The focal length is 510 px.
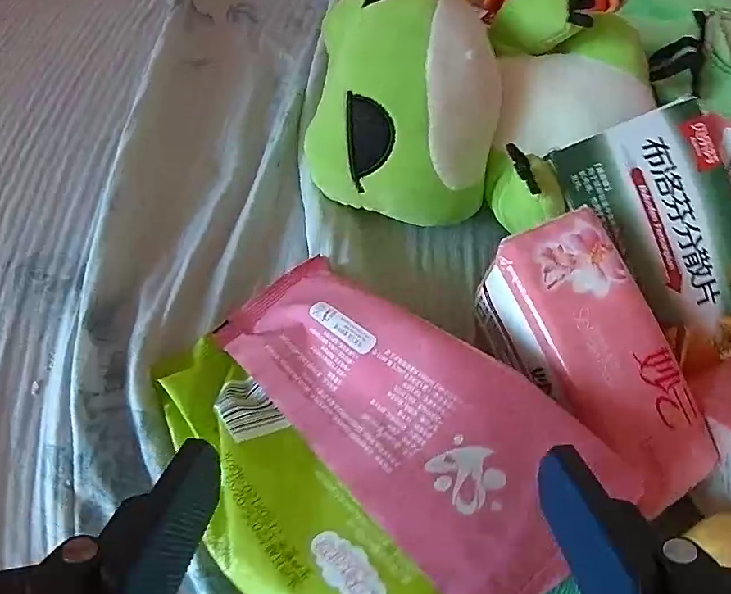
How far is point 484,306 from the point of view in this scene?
19.9cm

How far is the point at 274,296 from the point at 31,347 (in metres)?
0.12

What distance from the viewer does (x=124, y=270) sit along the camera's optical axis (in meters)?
0.22

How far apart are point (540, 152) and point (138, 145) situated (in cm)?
20.9

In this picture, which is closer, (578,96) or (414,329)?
(414,329)

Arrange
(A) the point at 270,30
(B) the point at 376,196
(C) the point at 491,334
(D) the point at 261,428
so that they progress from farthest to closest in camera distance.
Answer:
(A) the point at 270,30, (B) the point at 376,196, (C) the point at 491,334, (D) the point at 261,428

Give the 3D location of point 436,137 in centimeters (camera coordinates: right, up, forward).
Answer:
(3.0, 6.9, 20.9)

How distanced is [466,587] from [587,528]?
0.05 m

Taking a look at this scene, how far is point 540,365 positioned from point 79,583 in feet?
0.51

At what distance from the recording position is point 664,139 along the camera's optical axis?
18.8 cm

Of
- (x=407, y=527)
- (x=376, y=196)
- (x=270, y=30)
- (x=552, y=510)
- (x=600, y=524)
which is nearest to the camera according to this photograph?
(x=600, y=524)

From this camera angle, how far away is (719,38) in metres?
0.26

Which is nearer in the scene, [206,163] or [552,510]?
[552,510]

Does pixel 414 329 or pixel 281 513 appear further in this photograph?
pixel 414 329

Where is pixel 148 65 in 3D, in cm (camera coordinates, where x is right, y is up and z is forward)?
(-14.0, 15.0, 27.9)

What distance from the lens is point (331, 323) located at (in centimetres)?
17.9

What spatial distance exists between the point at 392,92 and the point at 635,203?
0.12 meters

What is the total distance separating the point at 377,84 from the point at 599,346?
0.466ft

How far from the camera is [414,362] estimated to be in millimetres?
157

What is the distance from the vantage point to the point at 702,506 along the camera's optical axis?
0.15m

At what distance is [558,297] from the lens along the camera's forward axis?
0.17 metres

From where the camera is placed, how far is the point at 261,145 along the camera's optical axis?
275mm

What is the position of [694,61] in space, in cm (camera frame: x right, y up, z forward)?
(21.1, 15.4, 24.9)
